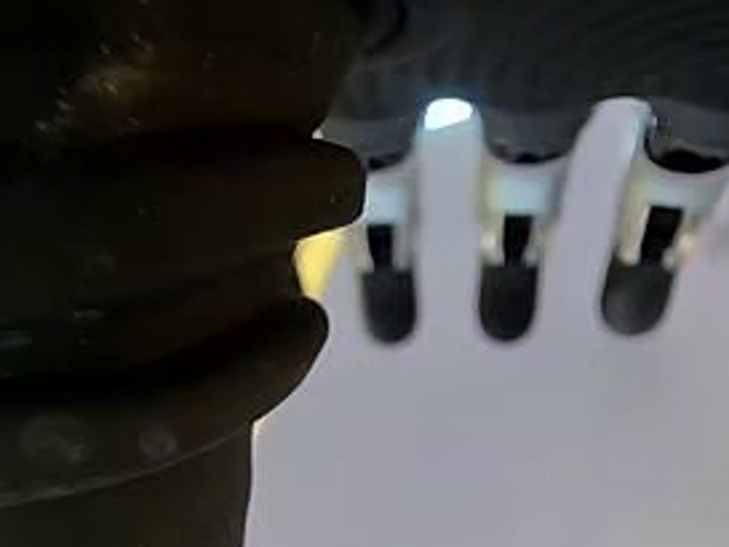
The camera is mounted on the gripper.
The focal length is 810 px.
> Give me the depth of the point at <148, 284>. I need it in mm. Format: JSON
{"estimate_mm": 57}
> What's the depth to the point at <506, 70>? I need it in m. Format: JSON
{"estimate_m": 0.107}
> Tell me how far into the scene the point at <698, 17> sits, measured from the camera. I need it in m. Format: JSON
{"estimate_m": 0.095}
